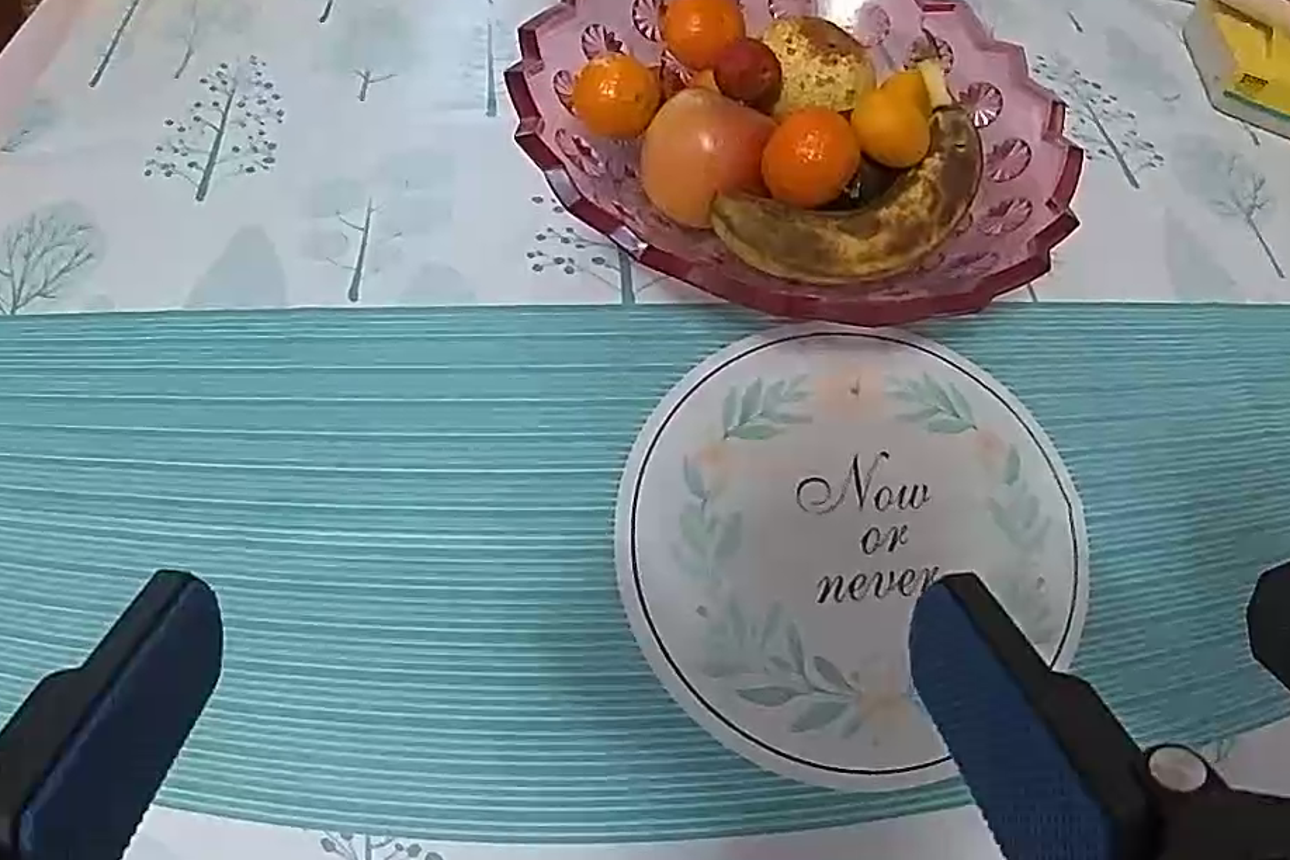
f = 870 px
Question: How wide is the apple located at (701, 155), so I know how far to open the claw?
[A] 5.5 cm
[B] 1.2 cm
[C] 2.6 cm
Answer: [A] 5.5 cm

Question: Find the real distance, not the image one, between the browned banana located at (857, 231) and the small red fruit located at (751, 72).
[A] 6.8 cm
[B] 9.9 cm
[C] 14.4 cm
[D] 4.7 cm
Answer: [B] 9.9 cm

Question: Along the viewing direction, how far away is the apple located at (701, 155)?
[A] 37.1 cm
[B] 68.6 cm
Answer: [A] 37.1 cm

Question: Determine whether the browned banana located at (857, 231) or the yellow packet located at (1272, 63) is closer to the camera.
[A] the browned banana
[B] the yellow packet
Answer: [A] the browned banana

